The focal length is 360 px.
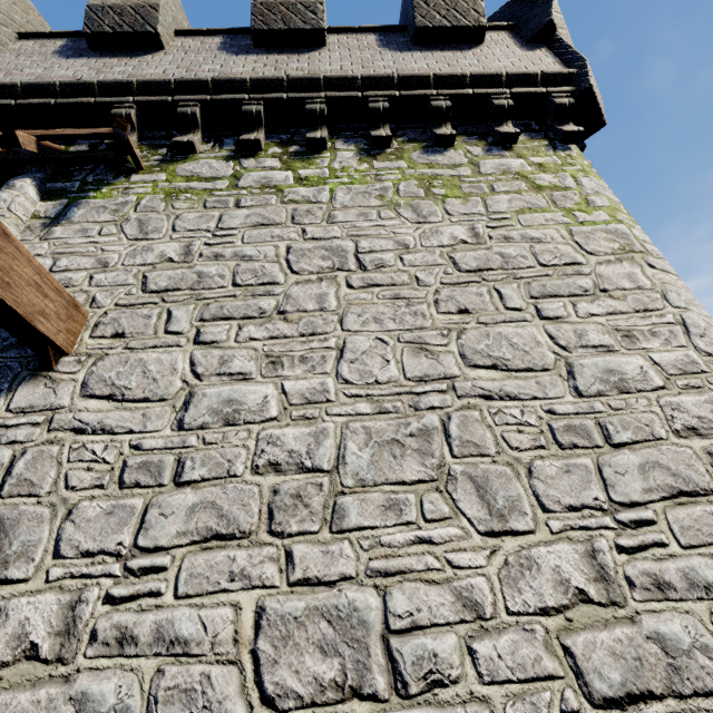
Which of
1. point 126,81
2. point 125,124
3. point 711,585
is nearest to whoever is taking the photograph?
point 711,585

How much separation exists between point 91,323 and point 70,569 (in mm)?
2285

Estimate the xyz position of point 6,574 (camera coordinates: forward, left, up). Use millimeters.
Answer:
(2432, 2390, -1486)

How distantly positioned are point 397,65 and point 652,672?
8167mm

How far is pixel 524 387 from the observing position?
3.24 m

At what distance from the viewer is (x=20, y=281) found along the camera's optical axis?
2.93 metres

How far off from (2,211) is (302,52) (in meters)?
5.51

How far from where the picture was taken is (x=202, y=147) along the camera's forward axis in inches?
221

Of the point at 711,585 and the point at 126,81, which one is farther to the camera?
the point at 126,81

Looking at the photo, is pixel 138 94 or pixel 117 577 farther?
pixel 138 94

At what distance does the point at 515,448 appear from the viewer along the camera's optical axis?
292 centimetres

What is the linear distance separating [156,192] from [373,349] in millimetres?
3948

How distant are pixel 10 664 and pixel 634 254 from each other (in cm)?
655

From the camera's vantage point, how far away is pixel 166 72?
6.03 meters

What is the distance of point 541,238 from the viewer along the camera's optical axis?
4.38 metres

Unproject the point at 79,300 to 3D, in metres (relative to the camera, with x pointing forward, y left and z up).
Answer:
(3.82, 2.97, 0.60)

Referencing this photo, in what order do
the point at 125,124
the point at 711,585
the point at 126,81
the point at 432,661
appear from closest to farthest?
the point at 432,661, the point at 711,585, the point at 125,124, the point at 126,81

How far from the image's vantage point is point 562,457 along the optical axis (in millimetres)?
2881

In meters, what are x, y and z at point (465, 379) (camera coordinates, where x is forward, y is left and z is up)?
(3.28, -1.00, -0.21)

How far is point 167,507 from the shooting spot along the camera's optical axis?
2.67m

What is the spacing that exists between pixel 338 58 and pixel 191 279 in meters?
5.31

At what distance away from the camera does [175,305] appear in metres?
3.78

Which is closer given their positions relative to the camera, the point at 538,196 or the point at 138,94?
the point at 538,196
